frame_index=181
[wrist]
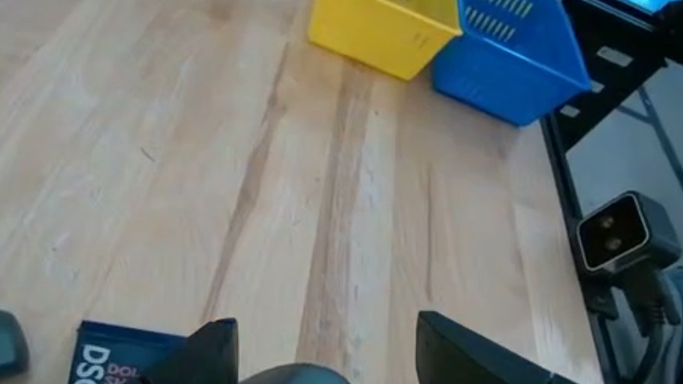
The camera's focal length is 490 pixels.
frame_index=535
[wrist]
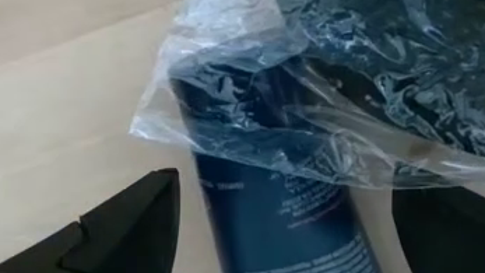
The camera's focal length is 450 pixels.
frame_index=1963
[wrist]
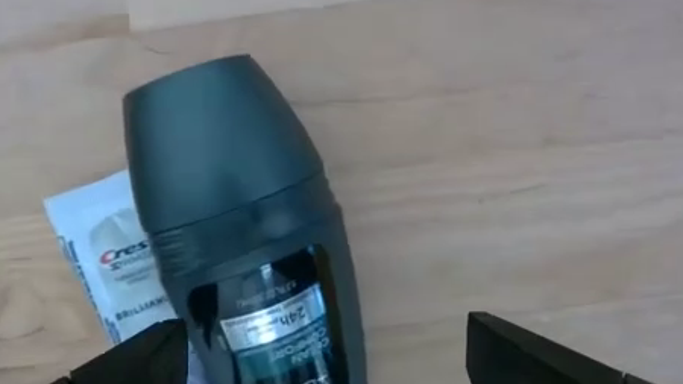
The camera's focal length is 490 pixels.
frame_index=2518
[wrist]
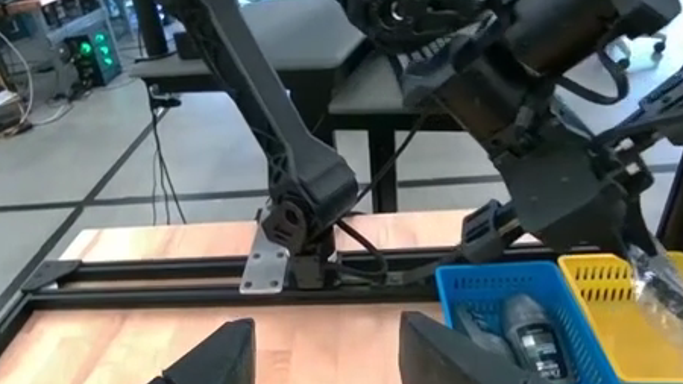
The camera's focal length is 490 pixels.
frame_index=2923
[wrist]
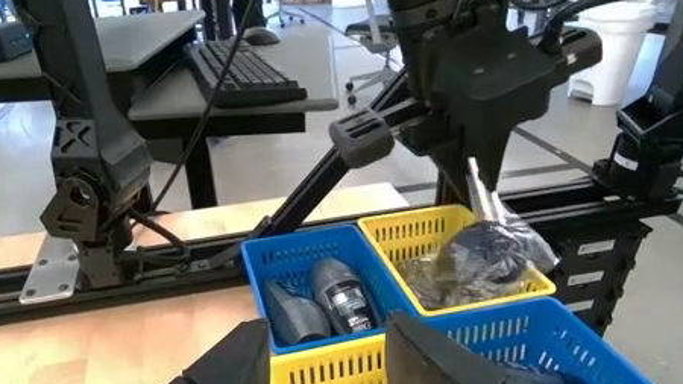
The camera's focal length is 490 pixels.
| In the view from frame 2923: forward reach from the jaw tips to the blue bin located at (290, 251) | 34.0cm |
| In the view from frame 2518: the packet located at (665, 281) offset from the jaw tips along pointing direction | 20.8cm |
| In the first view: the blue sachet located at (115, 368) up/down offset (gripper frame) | Down 6.0cm |
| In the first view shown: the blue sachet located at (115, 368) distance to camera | 19.9cm |
